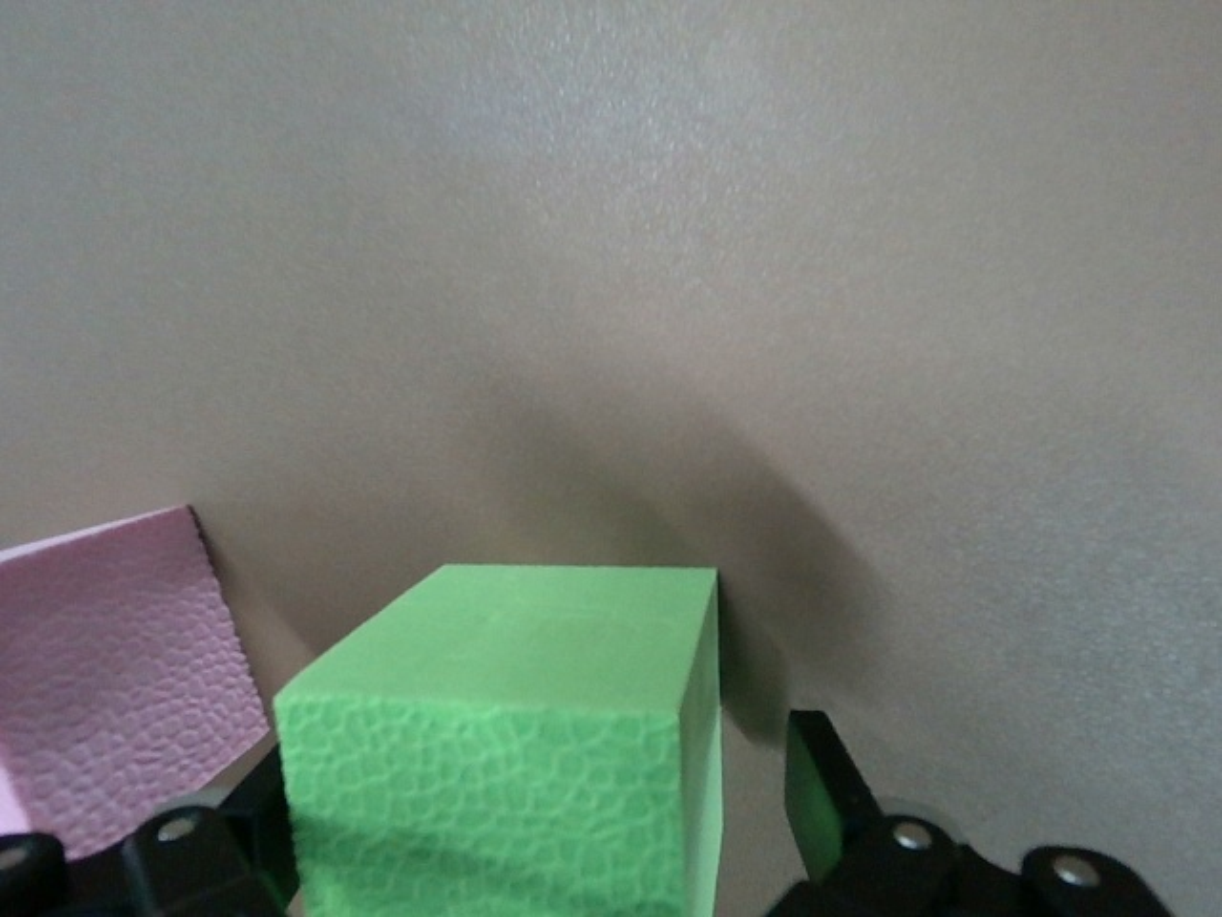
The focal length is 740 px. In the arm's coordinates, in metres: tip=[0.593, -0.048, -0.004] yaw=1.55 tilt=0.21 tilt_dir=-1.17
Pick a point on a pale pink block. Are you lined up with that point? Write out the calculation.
Pale pink block: pixel (128, 698)
Going straight down, the gripper lands at: (572, 742)
Error right in the picture ≈ -0.083 m
Error up in the picture ≈ 0.019 m
Picture right, in the arm's axes = (cos(yaw), sin(yaw)) = (cos(1.55), sin(1.55)) = (0.021, 1.000)
Picture up, in the arm's axes = (-sin(yaw), cos(yaw)) = (-1.000, 0.021)
Move = error right × picture right + error up × picture up = -0.083 × (0.021, 1.000) + 0.019 × (-1.000, 0.021) = (-0.021, -0.083) m
New position = tip + move = (0.593, -0.048) + (-0.021, -0.083) = (0.572, -0.131) m
Length of the move = √((-0.021)² + (-0.083)²) = 0.086 m
Lined up (within 0.02 m)? 0.086 ≥ 0.02, so no
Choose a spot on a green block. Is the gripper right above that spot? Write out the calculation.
Green block: pixel (503, 749)
Going straight down, the gripper lands at: (572, 742)
Error right in the picture ≈ 0.007 m (measured in the arm's xy plane; from this camera angle, the point appears left of the landing spot)
Error up in the picture ≈ 0.034 m
Picture right, in the arm's axes = (cos(yaw), sin(yaw)) = (cos(1.55), sin(1.55)) = (0.021, 1.000)
Picture up, in the arm's axes = (-sin(yaw), cos(yaw)) = (-1.000, 0.021)
Move = error right × picture right + error up × picture up = 0.007 × (0.021, 1.000) + 0.034 × (-1.000, 0.021) = (-0.034, 0.008) m
New position = tip + move = (0.593, -0.048) + (-0.034, 0.008) = (0.559, -0.040) m
Length of the move = √((-0.034)² + 0.008²) = 0.035 m
Lined up (within 0.02 m)? 0.035 ≥ 0.02, so no
